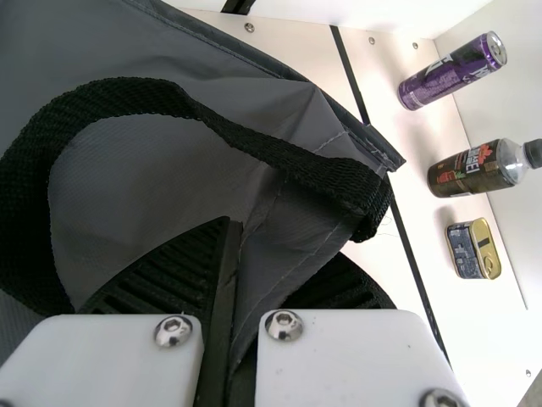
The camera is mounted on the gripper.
Work out how far the spot at pixel <31, 86> is from the spot at pixel <439, 38>. Report lengths in cm. -> 73.8 centimeters
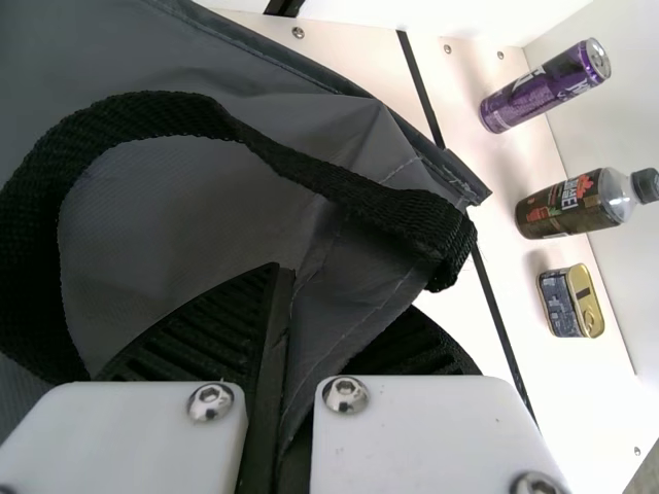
Work out how far the spot at pixel <498, 248> is from the spot at pixel <637, 109>. Report lengths in cm. -> 31.3 centimeters
